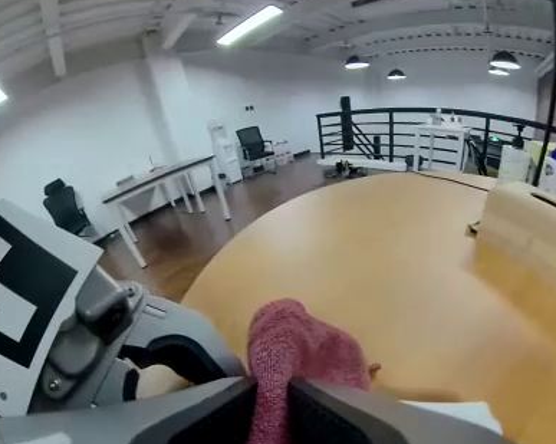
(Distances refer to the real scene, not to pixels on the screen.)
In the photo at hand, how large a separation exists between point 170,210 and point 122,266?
1.61 m

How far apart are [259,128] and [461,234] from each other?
4680 mm

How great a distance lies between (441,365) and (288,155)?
499.8 centimetres

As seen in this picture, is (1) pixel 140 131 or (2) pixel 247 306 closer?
(2) pixel 247 306

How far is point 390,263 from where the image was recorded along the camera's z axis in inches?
10.47

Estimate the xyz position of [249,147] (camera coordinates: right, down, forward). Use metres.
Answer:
(-0.539, -1.436, 4.161)

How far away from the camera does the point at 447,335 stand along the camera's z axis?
0.15 m

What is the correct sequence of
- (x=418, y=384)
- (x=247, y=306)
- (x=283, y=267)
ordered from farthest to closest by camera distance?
1. (x=283, y=267)
2. (x=247, y=306)
3. (x=418, y=384)

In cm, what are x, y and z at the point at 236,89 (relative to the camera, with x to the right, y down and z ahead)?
(-78.6, -259.7, 404.2)

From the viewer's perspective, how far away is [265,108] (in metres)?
4.48

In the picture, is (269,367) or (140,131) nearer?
(269,367)

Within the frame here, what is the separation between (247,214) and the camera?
8.534 ft

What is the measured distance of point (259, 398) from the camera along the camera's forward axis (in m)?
0.08

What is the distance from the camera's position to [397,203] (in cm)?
43.1

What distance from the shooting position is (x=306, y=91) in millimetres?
4898

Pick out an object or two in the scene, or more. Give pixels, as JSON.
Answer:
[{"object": "bottle", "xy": [456, 415]}]

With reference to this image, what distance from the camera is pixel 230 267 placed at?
32.6 centimetres

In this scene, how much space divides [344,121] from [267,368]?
4.44 m
